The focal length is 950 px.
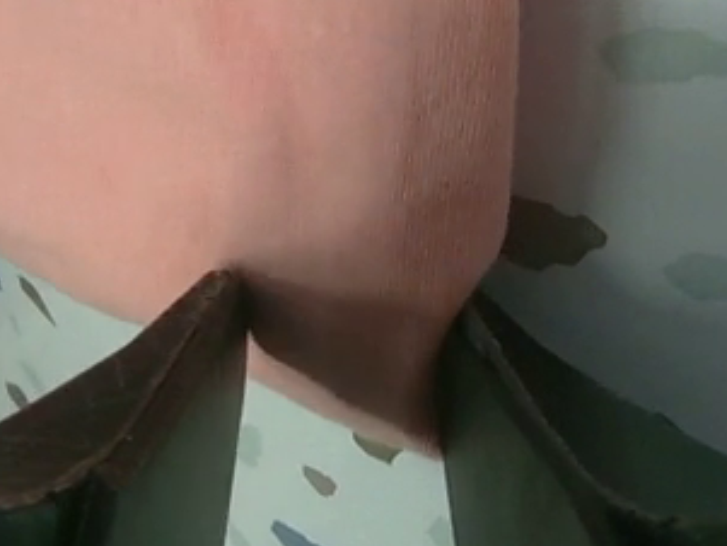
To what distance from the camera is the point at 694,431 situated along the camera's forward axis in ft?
0.437

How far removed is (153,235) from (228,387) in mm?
48

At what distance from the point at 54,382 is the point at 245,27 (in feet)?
0.642

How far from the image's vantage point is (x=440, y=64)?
11.5 cm

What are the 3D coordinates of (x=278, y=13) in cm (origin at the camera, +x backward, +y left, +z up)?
(-12.7, 1.2, 3.5)

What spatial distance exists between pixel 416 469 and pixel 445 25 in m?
0.098

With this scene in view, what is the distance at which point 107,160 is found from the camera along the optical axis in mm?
171

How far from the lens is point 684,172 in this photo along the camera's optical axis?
0.373ft

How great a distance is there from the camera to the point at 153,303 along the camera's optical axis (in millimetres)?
177

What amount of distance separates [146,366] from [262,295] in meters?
0.050

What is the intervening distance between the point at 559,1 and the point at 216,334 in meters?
0.059

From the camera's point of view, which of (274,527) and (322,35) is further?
(274,527)

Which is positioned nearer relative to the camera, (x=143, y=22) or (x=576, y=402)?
(x=576, y=402)

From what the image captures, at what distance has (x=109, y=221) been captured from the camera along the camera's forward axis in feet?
0.583

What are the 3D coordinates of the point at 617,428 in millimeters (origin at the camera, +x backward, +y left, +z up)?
(-86, -22, -14)

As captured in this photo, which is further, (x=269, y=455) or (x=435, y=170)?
(x=269, y=455)

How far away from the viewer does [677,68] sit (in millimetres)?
107

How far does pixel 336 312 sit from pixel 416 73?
41 mm

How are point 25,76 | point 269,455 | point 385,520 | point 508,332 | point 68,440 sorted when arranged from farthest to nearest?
point 269,455
point 385,520
point 25,76
point 508,332
point 68,440

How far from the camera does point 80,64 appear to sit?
0.534 ft

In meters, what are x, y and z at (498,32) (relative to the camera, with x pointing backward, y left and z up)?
(-0.112, -0.016, 0.029)

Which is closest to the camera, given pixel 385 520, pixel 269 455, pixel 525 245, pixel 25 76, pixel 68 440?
pixel 68 440

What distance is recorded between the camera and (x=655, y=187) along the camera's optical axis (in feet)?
0.385
